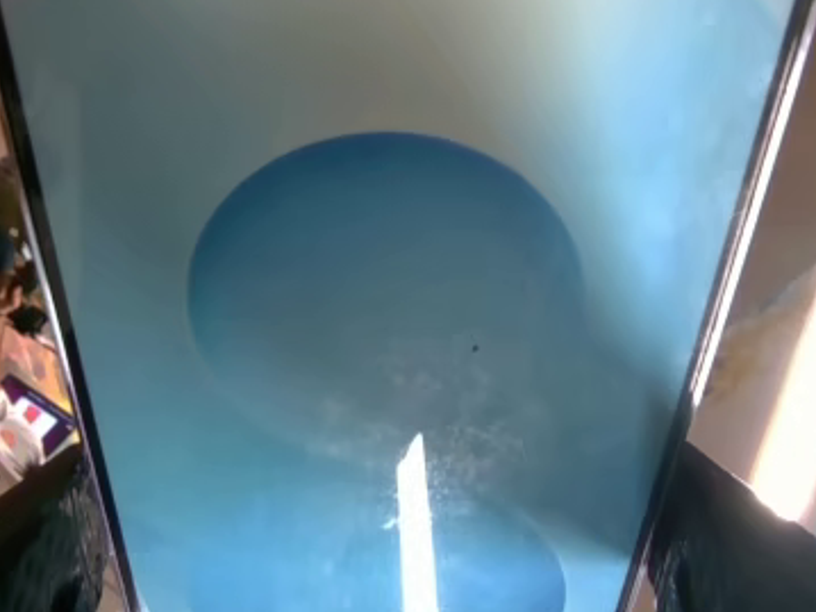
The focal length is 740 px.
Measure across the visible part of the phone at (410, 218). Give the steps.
Real size ≈ 7.4 cm
Opposite edges: (28, 218), (753, 218)
Size in pixels = 753 - 28 = 725 px
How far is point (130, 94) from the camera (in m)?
0.070
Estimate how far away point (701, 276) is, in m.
0.077
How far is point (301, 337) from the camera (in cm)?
8.1
